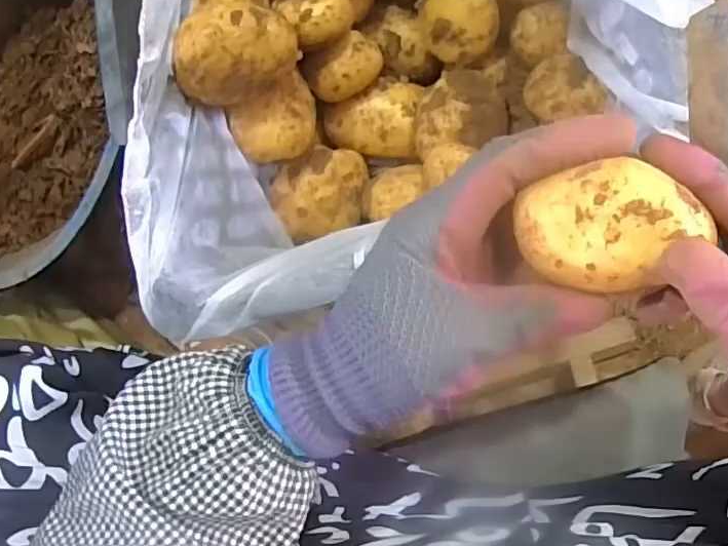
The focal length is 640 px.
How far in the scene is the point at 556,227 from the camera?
0.21 metres

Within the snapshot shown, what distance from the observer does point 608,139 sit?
0.670 feet

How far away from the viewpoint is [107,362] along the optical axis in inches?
15.70

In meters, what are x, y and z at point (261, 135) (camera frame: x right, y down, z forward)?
(-0.085, -0.108, 0.491)

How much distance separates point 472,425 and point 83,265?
1.786ft

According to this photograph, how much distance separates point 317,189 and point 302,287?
210 mm

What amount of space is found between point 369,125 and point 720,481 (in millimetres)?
400

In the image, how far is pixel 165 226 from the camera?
0.39m

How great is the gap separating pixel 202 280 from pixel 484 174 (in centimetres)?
22.4

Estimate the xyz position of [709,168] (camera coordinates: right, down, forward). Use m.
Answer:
(0.129, -0.044, 0.215)

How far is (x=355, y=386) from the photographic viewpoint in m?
0.23

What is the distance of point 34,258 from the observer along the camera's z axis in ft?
1.85

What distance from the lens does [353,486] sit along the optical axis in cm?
36.8

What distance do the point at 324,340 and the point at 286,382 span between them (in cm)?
2.1

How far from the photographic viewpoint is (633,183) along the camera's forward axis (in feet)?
0.66

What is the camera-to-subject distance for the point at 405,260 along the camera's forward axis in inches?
8.90

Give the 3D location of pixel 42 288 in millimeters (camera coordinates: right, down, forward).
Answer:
(-380, 6, 673)
